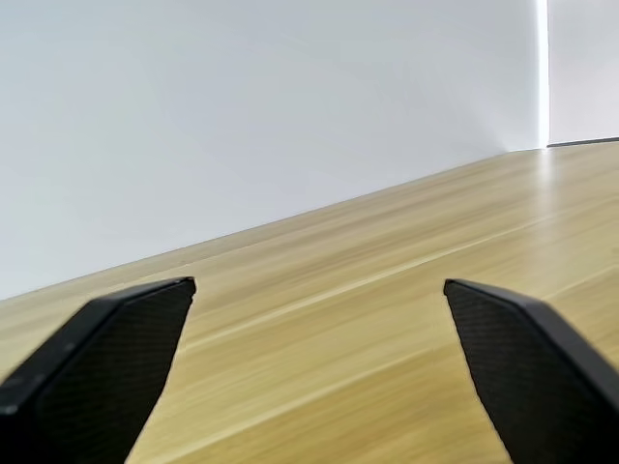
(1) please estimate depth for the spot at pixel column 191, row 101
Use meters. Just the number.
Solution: 0.529
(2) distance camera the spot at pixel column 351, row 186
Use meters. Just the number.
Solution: 0.655
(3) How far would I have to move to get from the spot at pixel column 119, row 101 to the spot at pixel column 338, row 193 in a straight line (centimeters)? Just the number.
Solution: 43.7
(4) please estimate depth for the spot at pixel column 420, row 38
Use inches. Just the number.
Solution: 23.4
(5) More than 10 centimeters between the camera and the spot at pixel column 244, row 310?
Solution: Yes.
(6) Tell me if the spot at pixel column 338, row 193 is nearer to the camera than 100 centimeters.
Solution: Yes.
